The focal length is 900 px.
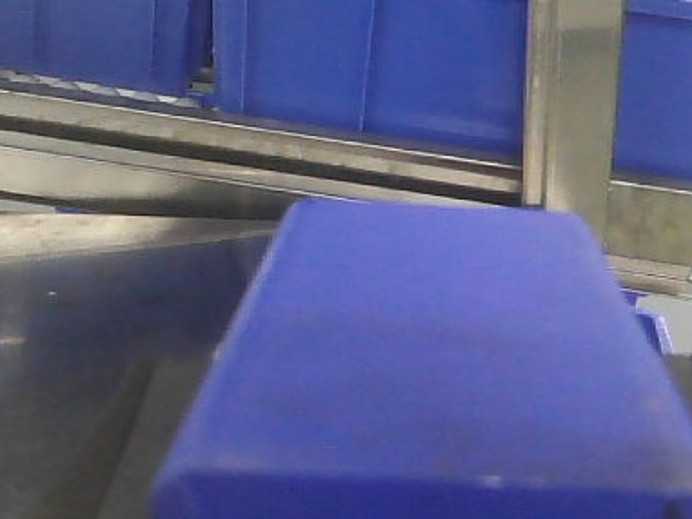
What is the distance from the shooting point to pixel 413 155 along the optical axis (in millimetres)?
705

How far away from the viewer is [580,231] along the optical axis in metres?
0.112

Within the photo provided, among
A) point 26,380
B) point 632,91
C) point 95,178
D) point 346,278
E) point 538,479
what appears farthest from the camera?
point 95,178

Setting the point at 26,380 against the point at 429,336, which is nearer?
the point at 429,336

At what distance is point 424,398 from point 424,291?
0.75 inches

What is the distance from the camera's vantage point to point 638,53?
0.659 meters

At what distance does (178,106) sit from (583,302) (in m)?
0.683

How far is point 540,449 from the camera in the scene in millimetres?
73

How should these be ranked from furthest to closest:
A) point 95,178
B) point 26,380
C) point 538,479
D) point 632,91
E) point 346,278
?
1. point 95,178
2. point 632,91
3. point 26,380
4. point 346,278
5. point 538,479

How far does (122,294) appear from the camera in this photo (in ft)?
1.991

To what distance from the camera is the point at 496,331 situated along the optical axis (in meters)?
0.089

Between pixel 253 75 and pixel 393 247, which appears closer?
pixel 393 247

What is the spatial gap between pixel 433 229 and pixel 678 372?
3.3 cm

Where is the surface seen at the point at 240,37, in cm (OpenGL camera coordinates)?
(-8.4, 17.7, -71.0)

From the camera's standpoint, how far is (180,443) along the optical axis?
7.4 centimetres

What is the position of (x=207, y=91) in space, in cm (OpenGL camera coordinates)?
(-12.4, 15.1, -81.0)

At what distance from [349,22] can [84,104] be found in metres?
0.222

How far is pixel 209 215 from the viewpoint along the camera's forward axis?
0.719 metres

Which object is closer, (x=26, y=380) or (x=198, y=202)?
(x=26, y=380)

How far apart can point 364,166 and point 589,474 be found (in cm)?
65.5

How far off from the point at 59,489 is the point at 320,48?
25.15 inches

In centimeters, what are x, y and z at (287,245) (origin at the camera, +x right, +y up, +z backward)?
(-0.7, 0.2, -10.7)

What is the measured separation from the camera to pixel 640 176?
695 millimetres
